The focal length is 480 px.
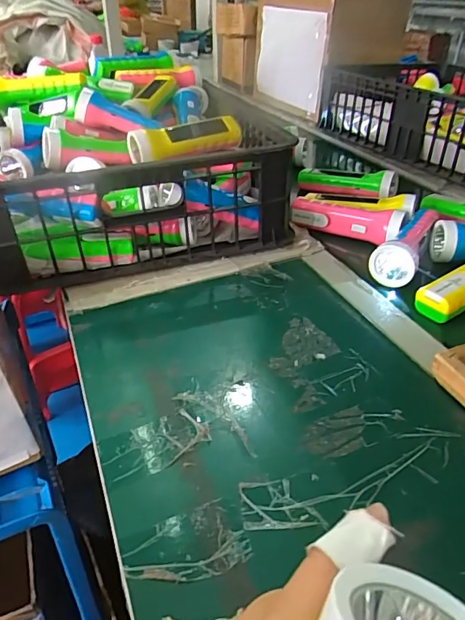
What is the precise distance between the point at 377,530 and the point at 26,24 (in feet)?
6.186

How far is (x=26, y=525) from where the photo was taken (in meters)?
0.529

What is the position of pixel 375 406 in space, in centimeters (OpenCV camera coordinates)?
(12.2, 8.2, 40.5)

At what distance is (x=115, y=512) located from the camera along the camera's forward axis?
1.106ft

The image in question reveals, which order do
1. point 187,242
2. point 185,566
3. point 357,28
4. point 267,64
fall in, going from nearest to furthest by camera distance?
1. point 185,566
2. point 187,242
3. point 357,28
4. point 267,64

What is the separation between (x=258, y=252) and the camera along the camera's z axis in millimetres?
624

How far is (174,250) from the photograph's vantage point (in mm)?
609

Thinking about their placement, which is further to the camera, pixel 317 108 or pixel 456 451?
pixel 317 108

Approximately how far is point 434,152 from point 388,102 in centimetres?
14.9

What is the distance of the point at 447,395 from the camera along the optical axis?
0.415 metres

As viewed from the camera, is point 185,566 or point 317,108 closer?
point 185,566

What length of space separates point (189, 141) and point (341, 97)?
1.704 feet

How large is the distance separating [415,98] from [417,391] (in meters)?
0.645

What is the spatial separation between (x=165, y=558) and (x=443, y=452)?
219 millimetres

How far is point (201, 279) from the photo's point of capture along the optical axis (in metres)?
0.587

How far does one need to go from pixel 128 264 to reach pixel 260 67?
43.00 inches

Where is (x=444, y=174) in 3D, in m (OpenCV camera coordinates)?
(0.376, -0.240, 0.848)

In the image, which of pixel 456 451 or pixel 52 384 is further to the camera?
pixel 52 384

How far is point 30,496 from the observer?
56.5 cm

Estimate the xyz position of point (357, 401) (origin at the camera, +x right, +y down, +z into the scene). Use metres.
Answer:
(0.108, 0.079, 0.411)

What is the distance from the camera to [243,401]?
41.8 centimetres

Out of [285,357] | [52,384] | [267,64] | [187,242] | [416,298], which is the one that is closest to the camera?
[285,357]

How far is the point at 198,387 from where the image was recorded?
1.421 ft
